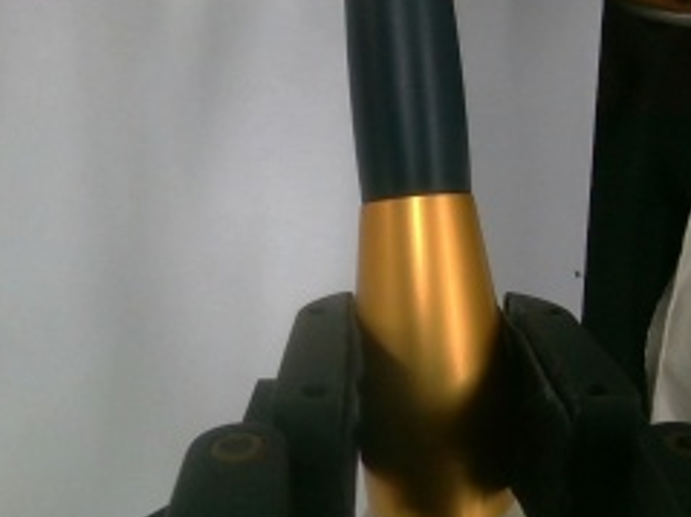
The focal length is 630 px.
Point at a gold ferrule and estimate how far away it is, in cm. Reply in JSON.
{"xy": [426, 298], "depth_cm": 7.7}
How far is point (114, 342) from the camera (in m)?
0.17
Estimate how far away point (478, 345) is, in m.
0.08
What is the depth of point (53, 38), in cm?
18.4
